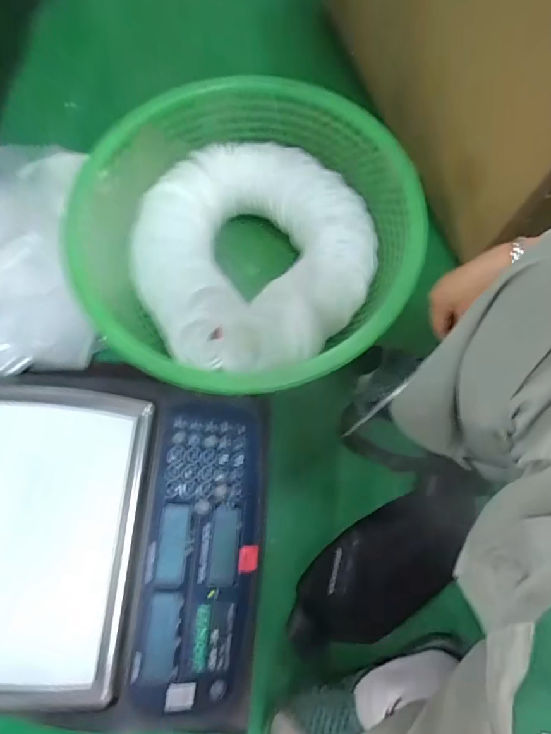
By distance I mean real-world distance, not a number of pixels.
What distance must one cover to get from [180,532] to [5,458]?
7.94 inches

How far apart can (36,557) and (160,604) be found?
0.136m

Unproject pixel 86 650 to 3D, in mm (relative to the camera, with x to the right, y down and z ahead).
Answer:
(-180, 270, 424)

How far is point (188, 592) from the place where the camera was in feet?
1.521

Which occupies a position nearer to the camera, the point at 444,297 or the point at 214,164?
the point at 444,297

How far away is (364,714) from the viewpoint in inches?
17.46

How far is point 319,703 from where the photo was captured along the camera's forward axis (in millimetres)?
476

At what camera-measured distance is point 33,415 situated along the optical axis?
18.82 inches

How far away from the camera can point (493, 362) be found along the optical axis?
0.297 meters

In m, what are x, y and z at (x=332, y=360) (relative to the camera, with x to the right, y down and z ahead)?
(0.062, -0.007, 0.485)

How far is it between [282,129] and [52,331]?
0.434 metres

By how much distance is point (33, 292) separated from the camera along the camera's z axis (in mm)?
568

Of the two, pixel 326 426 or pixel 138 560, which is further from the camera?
pixel 326 426

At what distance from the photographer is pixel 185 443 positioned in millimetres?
497

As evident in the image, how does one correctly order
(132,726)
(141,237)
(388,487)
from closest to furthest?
(132,726)
(141,237)
(388,487)

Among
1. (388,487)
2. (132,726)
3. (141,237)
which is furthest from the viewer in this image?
(388,487)

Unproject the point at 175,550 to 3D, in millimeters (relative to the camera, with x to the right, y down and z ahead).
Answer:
(-105, 193, 469)

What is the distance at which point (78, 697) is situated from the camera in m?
0.411

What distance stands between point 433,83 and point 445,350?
0.267 metres

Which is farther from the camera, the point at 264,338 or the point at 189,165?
the point at 189,165

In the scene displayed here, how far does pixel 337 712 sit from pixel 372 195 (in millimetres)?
622

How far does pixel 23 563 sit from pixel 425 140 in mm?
659

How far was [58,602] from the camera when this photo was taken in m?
0.442
